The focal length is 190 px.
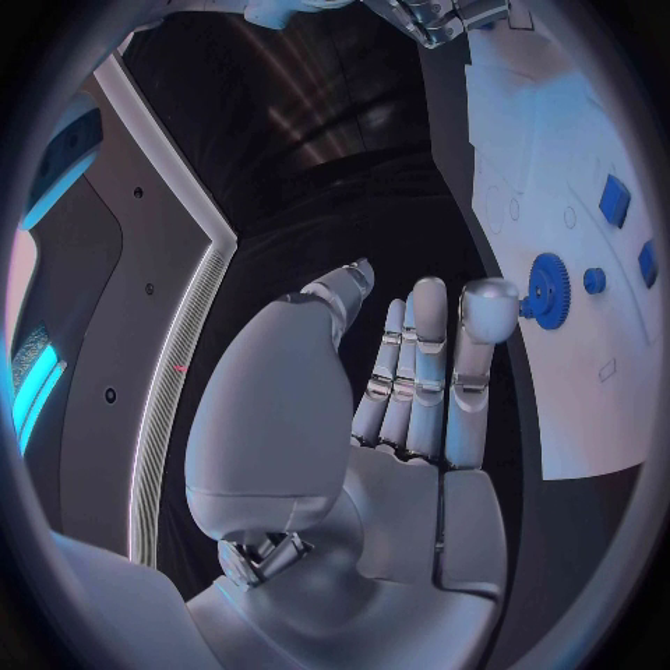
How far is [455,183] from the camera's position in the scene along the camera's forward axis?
37.7 cm

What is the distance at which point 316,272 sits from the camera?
94.0cm

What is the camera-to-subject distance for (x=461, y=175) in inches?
12.51

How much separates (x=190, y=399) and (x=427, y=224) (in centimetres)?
156.0

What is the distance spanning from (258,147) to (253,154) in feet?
0.25

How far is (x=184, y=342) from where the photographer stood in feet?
3.64

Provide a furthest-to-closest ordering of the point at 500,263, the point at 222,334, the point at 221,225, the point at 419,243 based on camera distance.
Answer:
1. the point at 221,225
2. the point at 222,334
3. the point at 419,243
4. the point at 500,263

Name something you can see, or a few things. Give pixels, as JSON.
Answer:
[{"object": "gear", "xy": [547, 289]}]

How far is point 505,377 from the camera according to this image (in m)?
0.41

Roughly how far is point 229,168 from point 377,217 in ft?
4.24

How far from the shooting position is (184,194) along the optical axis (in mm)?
1137

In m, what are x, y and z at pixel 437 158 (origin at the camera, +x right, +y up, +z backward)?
(0.344, 0.486, -0.485)

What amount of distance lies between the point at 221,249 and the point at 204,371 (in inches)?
39.82

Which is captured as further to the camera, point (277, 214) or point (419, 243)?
point (277, 214)

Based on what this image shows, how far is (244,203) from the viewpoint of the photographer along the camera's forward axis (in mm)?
1455

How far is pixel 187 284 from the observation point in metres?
1.22

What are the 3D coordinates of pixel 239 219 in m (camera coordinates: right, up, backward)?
(-0.976, 0.921, -1.604)

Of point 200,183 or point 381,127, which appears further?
point 200,183
